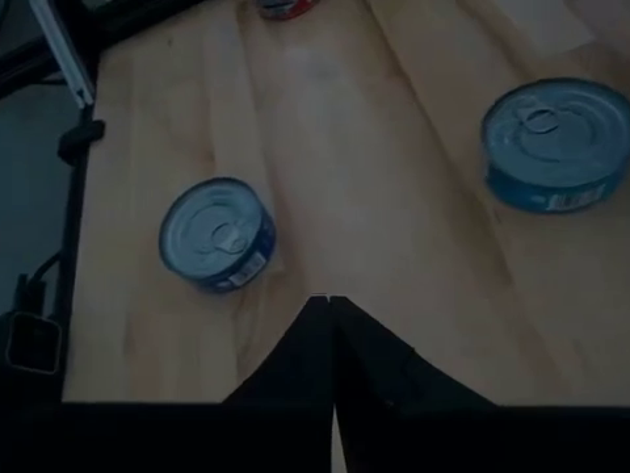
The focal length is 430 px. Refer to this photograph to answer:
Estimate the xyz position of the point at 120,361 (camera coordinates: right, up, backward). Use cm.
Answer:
(-15.0, -9.6, -31.6)

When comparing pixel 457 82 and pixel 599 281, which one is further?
pixel 457 82

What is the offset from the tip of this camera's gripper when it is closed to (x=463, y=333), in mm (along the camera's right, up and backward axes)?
(85, -39, -149)

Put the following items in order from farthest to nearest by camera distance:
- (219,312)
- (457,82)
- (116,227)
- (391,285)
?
1. (116,227)
2. (457,82)
3. (219,312)
4. (391,285)

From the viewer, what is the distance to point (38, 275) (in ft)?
1.159

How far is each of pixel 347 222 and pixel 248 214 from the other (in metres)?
0.073

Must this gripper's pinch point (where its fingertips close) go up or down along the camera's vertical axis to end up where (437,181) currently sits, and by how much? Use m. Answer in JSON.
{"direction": "up", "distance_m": 0.058}

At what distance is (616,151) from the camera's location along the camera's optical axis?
0.840 ft

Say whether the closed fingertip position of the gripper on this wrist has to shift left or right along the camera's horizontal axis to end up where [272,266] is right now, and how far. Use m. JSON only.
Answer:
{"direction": "left", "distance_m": 0.036}

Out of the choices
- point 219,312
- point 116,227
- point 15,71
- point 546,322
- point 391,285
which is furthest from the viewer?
point 15,71

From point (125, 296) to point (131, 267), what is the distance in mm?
26

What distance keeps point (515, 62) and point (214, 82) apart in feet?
0.936

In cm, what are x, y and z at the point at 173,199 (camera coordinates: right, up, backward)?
(-12.9, 3.4, -38.1)

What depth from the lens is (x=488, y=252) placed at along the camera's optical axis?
0.911 ft

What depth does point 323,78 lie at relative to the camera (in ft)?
1.312

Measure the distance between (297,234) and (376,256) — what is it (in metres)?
0.064

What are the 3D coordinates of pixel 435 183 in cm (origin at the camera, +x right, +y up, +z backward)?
(8.6, 3.8, -31.3)

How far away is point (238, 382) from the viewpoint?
0.926 feet

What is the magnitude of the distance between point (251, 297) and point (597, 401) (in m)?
0.213

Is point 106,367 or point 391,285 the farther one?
point 106,367

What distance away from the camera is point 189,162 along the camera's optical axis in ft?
1.308

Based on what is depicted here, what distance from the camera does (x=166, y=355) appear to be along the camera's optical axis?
1.008 feet

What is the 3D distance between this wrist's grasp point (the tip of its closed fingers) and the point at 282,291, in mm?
199

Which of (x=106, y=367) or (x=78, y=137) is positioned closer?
(x=106, y=367)

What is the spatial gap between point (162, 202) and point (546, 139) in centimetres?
30.6

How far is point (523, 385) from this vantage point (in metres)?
0.237

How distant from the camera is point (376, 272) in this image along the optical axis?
0.293 metres
